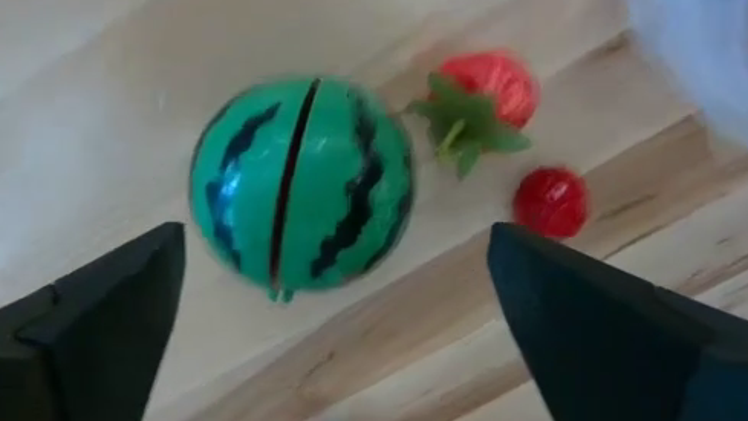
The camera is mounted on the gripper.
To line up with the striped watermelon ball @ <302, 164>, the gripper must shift left.
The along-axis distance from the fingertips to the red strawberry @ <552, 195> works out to 62 millimetres.
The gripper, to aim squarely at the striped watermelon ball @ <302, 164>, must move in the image up.
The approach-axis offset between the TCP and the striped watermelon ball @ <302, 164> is 13 millimetres.
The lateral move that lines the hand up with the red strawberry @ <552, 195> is 77 millimetres right.
